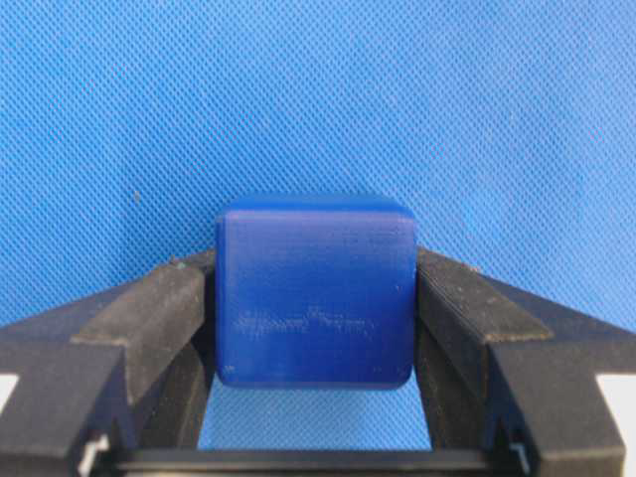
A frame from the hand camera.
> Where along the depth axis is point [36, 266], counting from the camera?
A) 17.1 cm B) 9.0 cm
A
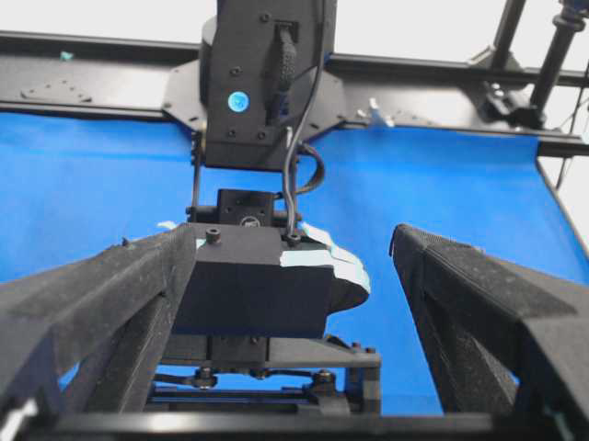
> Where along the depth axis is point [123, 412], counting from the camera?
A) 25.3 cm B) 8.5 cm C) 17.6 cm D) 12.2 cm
D
